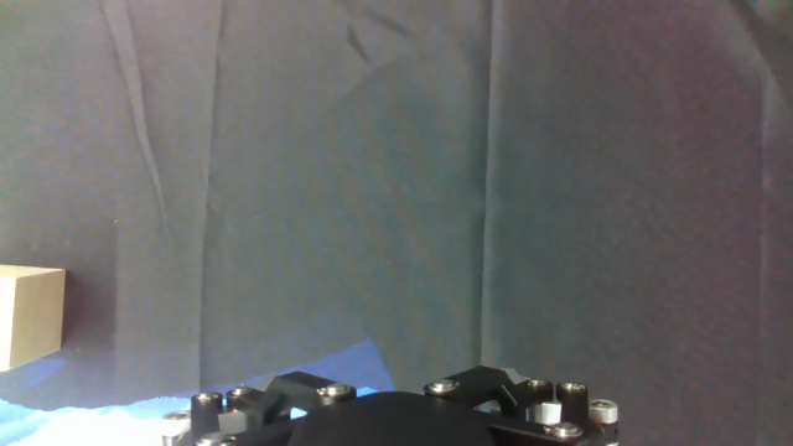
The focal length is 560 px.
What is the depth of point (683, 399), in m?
0.431
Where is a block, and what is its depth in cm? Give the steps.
Pixel: (31, 285)
Endpoints: (32, 268), (32, 359)
Apparent size = 359 - 268 = 91 px
Actual size ≈ 6.4 cm
Distance = focal length * actual size / apparent size = 560 * 6.4 / 91 = 39.4 cm
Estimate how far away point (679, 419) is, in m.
0.431
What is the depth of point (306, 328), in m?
0.426
